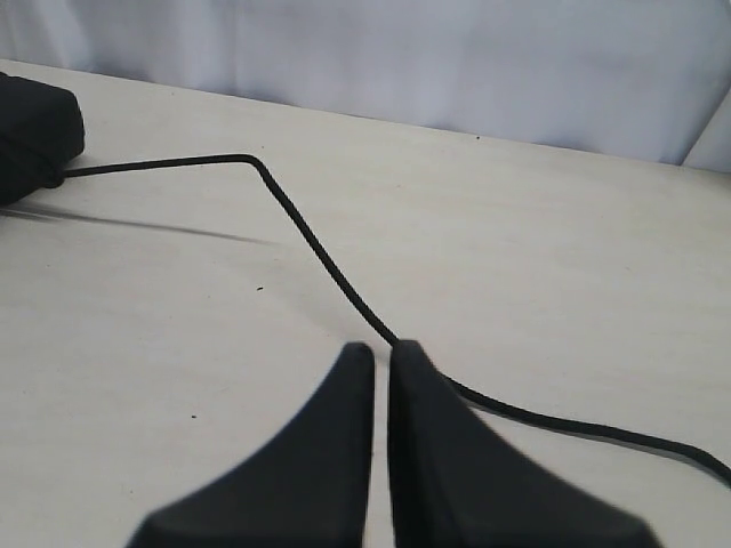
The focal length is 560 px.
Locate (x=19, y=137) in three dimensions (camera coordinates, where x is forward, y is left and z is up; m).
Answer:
(0.428, 0.260, 0.086)

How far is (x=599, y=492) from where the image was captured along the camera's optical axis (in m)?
0.314

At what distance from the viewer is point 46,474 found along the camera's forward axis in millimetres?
274

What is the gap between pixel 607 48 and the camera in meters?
0.657

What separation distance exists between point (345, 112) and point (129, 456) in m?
0.518

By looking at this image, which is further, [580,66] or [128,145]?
[580,66]

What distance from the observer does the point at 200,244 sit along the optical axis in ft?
1.461

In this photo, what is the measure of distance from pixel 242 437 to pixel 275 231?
208 millimetres

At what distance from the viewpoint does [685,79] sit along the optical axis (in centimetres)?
67.5

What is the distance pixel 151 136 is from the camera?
0.583 m

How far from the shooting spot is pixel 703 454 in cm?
34.4

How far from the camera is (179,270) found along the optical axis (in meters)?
0.417

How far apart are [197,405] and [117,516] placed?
2.75 inches

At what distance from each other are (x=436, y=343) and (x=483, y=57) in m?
0.410

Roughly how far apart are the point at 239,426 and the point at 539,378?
0.199 metres

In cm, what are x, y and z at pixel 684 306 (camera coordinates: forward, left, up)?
(47.8, -26.9, -4.6)

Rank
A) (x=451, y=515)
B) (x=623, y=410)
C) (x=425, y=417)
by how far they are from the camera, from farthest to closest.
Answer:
(x=623, y=410) > (x=425, y=417) > (x=451, y=515)

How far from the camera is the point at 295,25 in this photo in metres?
0.654

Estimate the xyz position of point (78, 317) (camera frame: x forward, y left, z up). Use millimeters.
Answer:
(362, 183, -42)

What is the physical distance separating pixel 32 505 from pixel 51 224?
0.791 ft

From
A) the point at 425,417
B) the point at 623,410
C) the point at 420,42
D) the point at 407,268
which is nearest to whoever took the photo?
the point at 425,417

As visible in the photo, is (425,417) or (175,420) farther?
(175,420)
